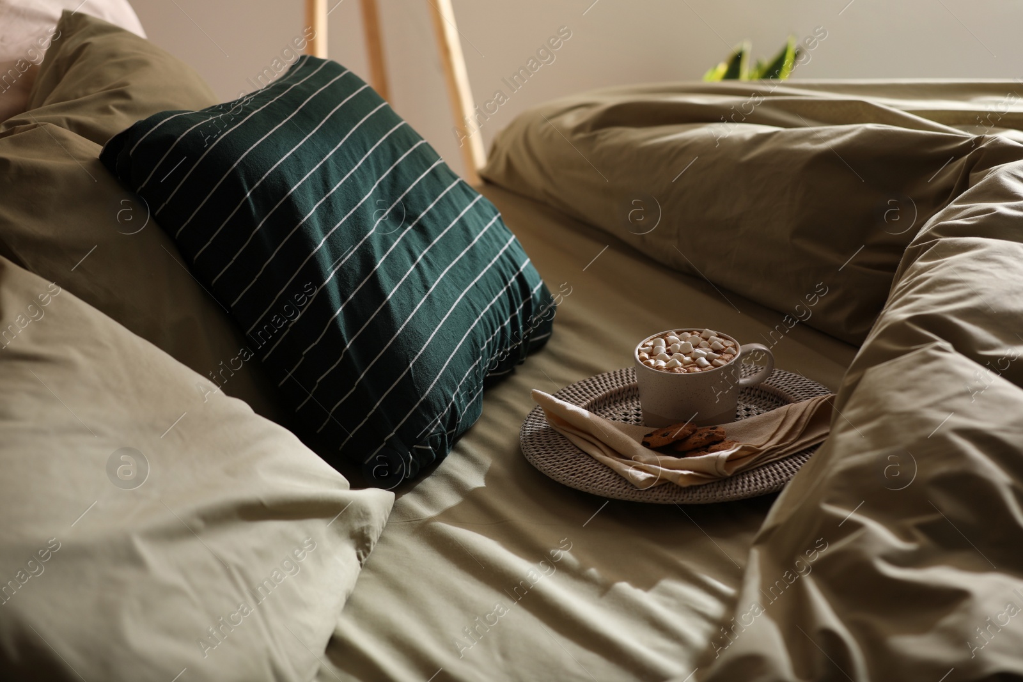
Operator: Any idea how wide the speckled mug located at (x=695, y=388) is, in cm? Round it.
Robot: about 10cm
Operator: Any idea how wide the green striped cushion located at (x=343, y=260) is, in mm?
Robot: about 429mm
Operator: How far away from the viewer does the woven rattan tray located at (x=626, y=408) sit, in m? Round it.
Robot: about 1.26m
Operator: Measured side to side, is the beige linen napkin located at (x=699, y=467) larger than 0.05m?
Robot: yes
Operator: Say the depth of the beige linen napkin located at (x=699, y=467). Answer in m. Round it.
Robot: about 1.10m
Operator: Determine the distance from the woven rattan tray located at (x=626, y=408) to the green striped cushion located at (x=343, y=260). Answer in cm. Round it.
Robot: about 35cm
